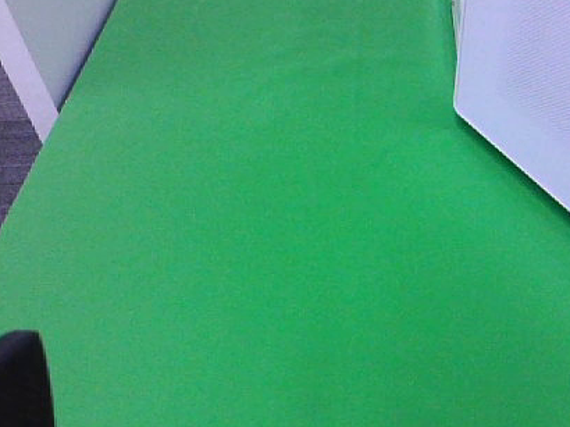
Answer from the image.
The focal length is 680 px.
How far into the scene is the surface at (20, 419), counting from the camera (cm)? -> approximately 11.2 cm
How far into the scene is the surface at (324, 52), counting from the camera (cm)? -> approximately 61.4 cm
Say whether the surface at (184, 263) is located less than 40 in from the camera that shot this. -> yep
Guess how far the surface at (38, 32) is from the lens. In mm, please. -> approximately 595 mm
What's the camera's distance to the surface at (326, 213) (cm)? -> approximately 48.7 cm
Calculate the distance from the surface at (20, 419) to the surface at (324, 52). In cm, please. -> approximately 53.8 cm
